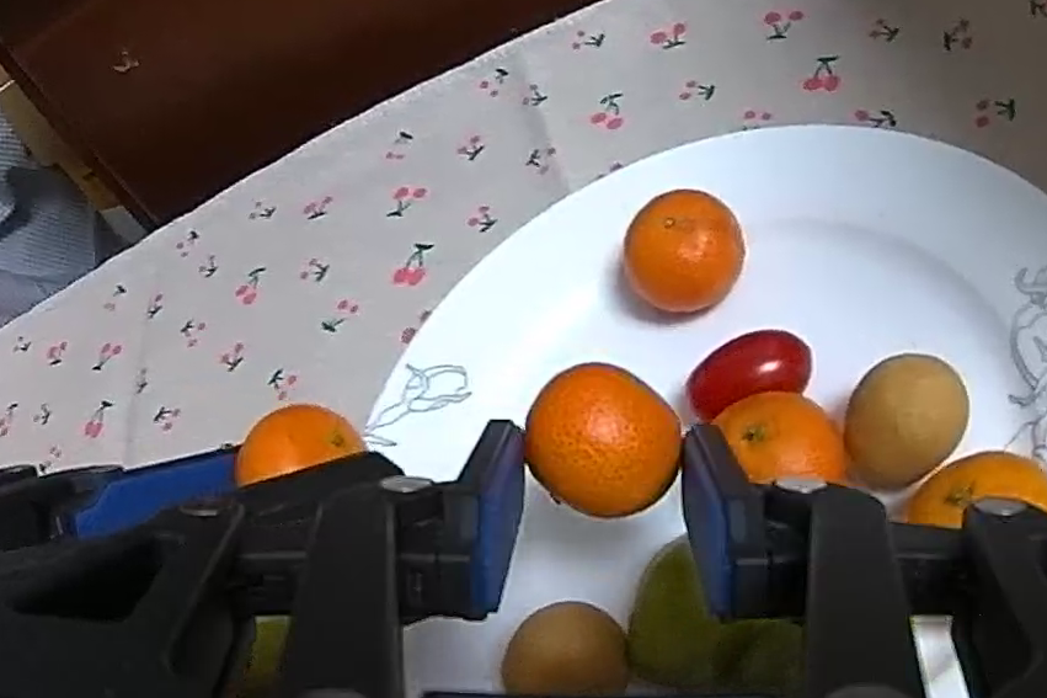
Suppose the wrist-camera picture is spun 180 degrees. Of the brown round fruit at (906,419) or the mandarin at (683,249), which ends up closer to the image's top?
Options: the mandarin | the brown round fruit
the brown round fruit
If the brown round fruit at (906,419) were turned to face away from the mandarin at (683,249), which way would it face in the image, right or left?
Options: left | right
right
With sorted(objs, key=lambda o: -o.x), would the white plate at (919,212) appear before or after a detection at the image's centre column?
Options: before | after
before
If tape were laid horizontally from the left edge of the picture, which would it reach only using more tape, the mandarin at (683,249) or the brown round fruit at (906,419)?
Options: the brown round fruit | the mandarin
the brown round fruit
